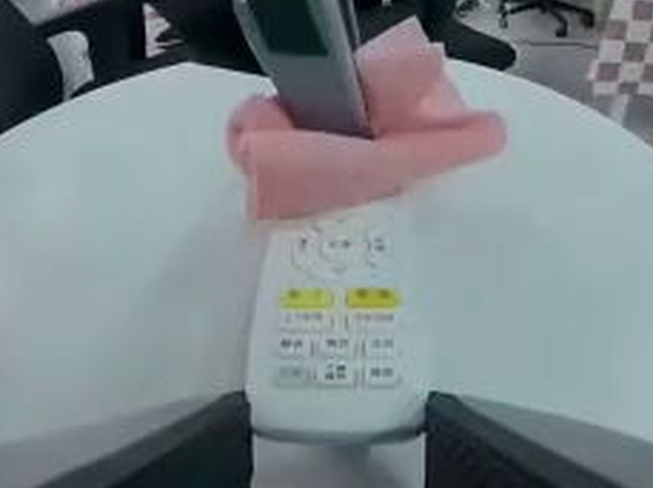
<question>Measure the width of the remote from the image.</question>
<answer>About 4.5 cm</answer>
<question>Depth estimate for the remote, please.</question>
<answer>About 11.5 cm</answer>
